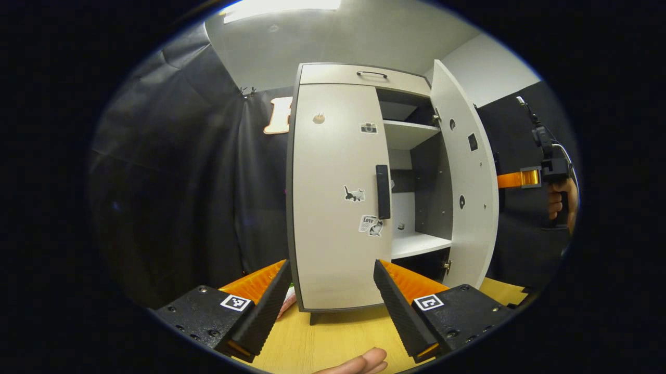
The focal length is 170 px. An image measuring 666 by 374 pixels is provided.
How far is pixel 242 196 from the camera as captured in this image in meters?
0.750

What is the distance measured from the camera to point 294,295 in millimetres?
475

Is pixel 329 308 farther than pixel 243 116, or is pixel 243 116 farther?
pixel 243 116

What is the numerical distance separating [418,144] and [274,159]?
26.30 inches

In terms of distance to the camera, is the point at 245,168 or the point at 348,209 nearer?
the point at 348,209

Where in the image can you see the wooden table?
(322,345)

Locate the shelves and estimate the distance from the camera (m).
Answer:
[416,244], 0.462 m

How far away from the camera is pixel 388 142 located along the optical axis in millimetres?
597

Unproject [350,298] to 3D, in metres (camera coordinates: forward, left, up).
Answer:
(0.364, -0.051, -0.343)

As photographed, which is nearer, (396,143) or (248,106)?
(396,143)

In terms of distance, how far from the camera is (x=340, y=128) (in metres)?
0.398

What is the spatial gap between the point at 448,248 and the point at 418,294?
48.9cm

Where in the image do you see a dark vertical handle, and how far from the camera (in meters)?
(383, 191), 0.358 meters

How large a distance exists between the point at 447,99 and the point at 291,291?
2.969 ft

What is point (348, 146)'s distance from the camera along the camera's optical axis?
39.5 centimetres

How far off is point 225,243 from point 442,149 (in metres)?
0.966

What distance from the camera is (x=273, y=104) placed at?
79.3 cm

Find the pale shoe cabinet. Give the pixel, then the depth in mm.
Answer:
(338, 72), 426 mm

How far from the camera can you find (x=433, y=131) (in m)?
0.457

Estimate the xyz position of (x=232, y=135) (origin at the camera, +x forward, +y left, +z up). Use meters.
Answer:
(0.710, 0.517, 0.320)

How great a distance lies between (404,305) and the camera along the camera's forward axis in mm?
66
